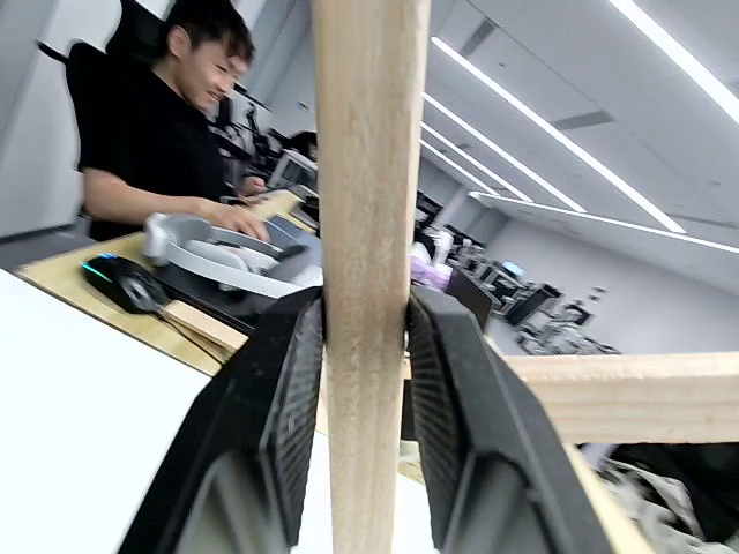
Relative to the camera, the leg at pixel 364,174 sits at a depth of 0.08m.
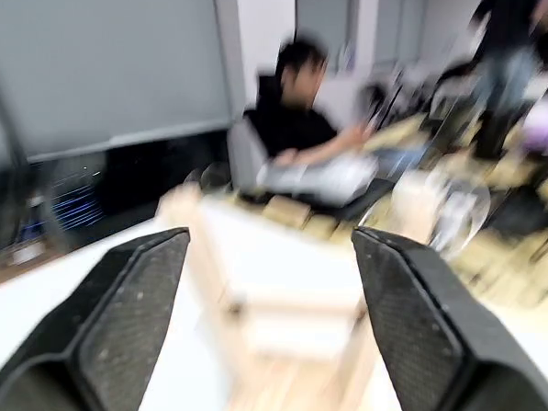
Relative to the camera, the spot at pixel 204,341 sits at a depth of 0.36m.
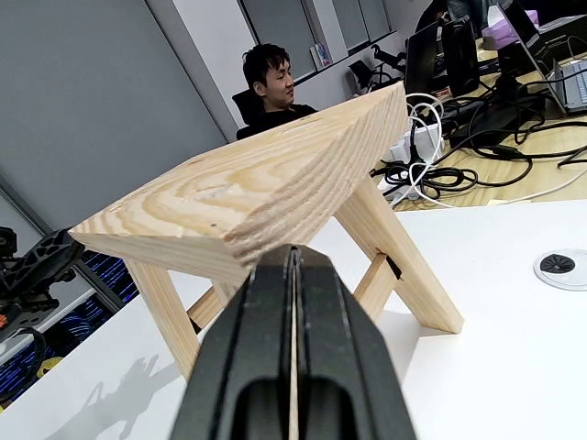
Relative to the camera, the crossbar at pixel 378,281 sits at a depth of 0.20m.
